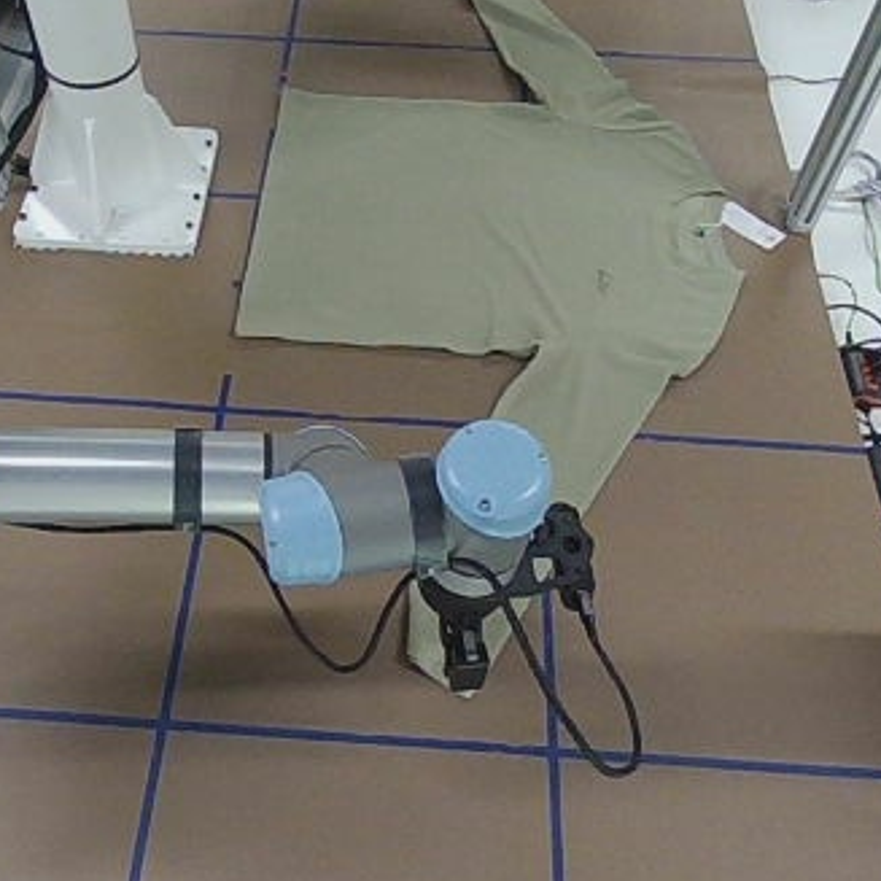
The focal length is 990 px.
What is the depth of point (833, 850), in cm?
95.2
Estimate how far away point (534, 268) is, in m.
1.392
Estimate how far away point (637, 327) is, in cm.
132.6
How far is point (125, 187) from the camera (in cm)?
141.4
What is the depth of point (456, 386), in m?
1.271
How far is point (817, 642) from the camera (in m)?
1.074
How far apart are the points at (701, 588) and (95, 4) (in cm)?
98.2
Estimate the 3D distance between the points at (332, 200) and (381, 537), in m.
0.924
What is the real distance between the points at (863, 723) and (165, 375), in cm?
89.2
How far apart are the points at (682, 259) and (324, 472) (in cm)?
91.8
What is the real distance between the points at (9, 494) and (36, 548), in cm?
42.2
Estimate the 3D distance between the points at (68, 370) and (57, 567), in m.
0.290
